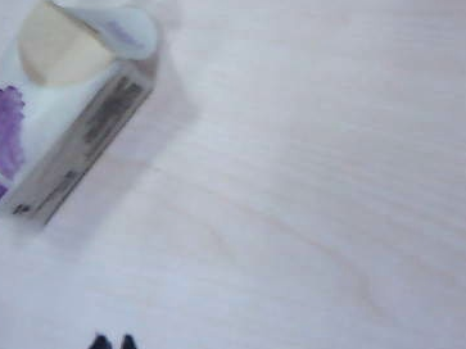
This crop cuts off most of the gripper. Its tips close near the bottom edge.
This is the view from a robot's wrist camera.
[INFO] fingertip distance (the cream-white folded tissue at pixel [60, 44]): 14.3 cm
